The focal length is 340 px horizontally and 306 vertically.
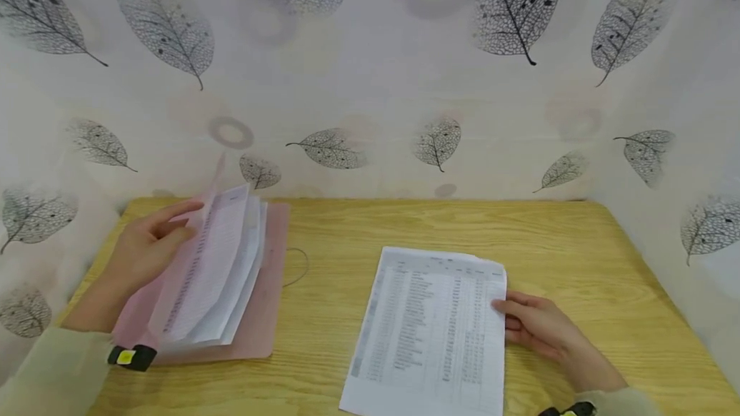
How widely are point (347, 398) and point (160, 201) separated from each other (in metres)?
0.562

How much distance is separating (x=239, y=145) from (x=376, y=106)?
0.247 m

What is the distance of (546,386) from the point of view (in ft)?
1.541

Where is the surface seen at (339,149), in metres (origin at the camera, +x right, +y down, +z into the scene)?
(-0.053, -0.114, 0.593)

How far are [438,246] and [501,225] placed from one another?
0.141m

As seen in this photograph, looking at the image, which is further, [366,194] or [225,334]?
[366,194]

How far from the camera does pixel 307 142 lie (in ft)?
1.904

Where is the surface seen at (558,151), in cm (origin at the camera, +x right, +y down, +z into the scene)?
(33.6, -11.3, 62.9)

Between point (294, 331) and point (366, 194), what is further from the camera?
point (366, 194)

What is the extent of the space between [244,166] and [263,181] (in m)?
0.051

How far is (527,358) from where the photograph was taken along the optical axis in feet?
1.658

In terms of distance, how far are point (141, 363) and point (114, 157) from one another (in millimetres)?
415

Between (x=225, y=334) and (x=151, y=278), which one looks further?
(x=225, y=334)

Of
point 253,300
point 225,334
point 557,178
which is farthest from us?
point 557,178

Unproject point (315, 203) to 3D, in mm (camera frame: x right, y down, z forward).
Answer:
(-113, -9, 684)

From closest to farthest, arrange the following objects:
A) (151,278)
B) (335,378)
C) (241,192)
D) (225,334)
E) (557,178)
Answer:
(151,278), (225,334), (335,378), (241,192), (557,178)

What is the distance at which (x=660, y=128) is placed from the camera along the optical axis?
0.604 m

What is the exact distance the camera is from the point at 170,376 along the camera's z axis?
17.69 inches

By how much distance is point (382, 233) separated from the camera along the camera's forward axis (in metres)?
0.650

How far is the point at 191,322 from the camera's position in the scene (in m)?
0.401

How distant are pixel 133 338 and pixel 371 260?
0.388 meters

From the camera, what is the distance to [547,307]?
0.485 meters

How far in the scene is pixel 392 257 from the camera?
600 mm
